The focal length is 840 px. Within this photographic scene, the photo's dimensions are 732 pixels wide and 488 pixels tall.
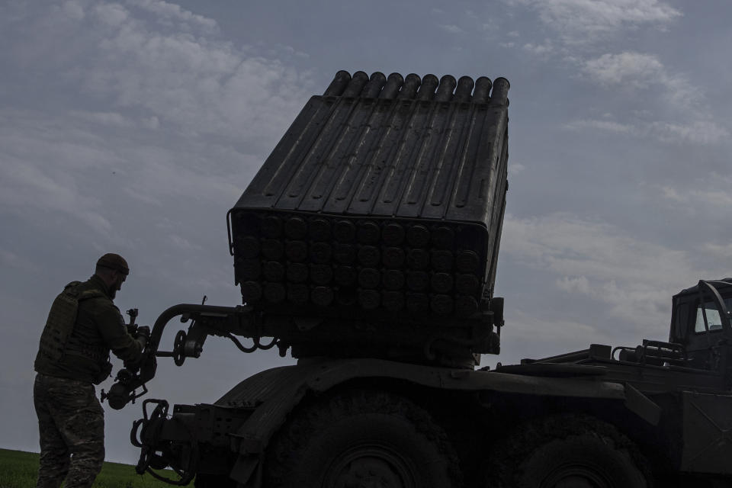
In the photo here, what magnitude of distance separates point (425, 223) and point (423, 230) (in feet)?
0.23

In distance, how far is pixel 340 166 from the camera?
735cm

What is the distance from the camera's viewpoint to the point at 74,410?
626 cm

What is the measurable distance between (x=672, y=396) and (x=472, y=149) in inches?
107

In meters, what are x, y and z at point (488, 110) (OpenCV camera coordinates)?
(1.19, -1.29, 8.10)

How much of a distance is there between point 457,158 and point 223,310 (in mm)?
2495

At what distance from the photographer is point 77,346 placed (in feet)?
20.9

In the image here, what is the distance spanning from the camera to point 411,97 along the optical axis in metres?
8.57

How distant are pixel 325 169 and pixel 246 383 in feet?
8.04

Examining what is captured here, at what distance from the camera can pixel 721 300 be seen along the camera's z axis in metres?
8.20

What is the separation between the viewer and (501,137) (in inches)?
309

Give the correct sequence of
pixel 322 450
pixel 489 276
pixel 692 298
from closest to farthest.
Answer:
pixel 322 450, pixel 489 276, pixel 692 298

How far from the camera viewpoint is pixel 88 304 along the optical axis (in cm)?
641

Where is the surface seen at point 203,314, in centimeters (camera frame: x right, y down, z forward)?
(-148, 64, 759)

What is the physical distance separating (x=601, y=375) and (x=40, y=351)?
4.53 meters

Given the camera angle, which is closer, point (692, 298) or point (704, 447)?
point (704, 447)

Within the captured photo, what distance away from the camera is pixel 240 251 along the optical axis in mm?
6645

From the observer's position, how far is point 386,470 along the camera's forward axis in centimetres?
644

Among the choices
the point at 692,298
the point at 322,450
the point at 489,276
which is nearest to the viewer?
the point at 322,450

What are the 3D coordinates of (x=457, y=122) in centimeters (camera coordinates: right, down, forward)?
(87, -116, 795)

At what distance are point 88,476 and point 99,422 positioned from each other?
0.42 metres

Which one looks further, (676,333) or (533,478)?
(676,333)
